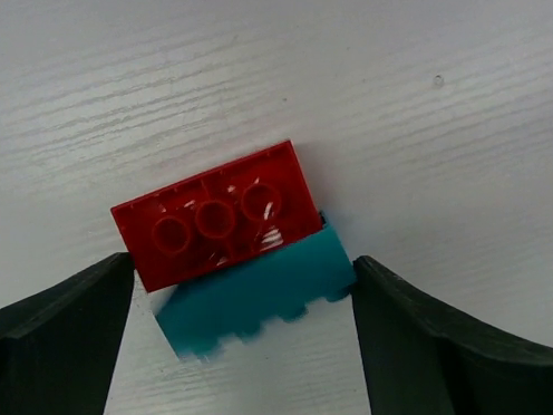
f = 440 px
Are the camera and the surface at 454,401 separated by more than 9 centimetres? (Y/N) -> N
Give me the depth of the surface at 1,271. Measure in cm. No need to be exact. Write numbers in words. -> Sixteen centimetres
distance camera the surface at 242,146
Measure in cm. No need to be exact. Write numbers in words. -> Fifteen centimetres
